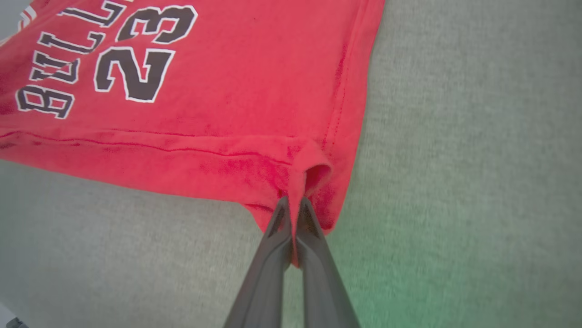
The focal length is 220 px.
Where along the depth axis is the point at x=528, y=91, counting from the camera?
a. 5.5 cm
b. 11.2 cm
b
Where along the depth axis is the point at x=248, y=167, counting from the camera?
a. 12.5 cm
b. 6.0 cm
a
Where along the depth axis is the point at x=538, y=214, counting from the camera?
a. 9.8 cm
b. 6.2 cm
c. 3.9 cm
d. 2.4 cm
a
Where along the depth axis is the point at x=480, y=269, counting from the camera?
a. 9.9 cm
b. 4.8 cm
a
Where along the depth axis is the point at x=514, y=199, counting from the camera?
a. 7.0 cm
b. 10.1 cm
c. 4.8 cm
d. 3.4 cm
b
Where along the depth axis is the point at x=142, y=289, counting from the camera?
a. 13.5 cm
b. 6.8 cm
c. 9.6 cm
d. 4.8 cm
a
